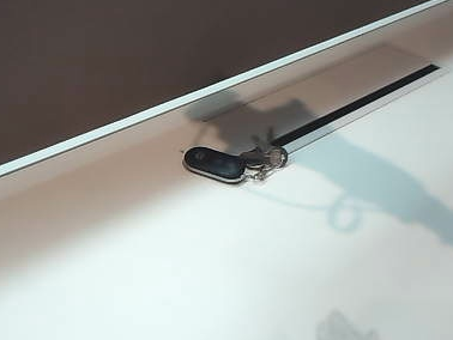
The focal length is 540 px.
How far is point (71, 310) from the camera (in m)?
0.437
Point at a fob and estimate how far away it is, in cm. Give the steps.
Location: (216, 164)
Endpoints: (185, 156), (244, 173)
Size in the image = sqrt((244 - 185)**2 + (173 - 156)**2) = 61 px
True size ~ 6.8 cm
Depth = focal length * true size / size in the image = 540 * 6.8 / 61 = 60.2 cm
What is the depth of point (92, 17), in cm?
53.0
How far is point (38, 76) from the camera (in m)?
0.526
